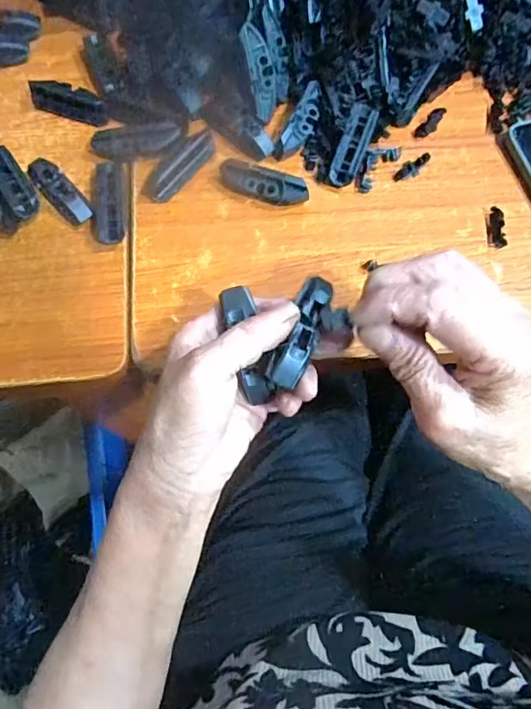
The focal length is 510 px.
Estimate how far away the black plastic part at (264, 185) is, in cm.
39.0
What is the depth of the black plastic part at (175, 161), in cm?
40.7
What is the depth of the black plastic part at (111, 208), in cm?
39.0
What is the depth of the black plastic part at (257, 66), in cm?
40.3
